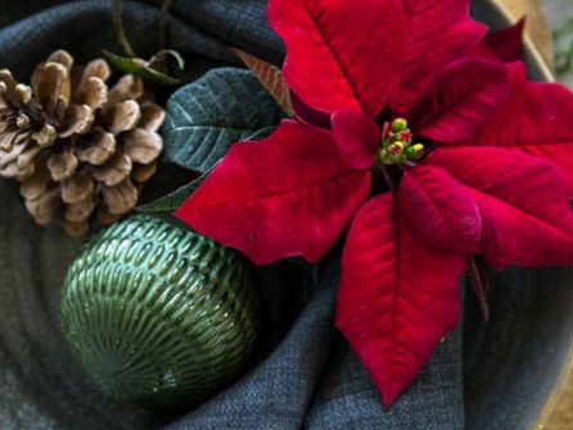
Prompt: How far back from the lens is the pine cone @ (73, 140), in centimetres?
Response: Approx. 42.9 cm

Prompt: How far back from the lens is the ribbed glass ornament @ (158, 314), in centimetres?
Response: Approx. 41.3 cm

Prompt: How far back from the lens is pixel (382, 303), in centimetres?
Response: Approx. 40.0 cm

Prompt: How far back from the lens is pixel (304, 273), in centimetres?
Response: Approx. 45.9 cm

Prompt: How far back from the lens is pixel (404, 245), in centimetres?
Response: Approx. 40.1 cm

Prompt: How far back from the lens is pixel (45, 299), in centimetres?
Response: Approx. 49.4 cm

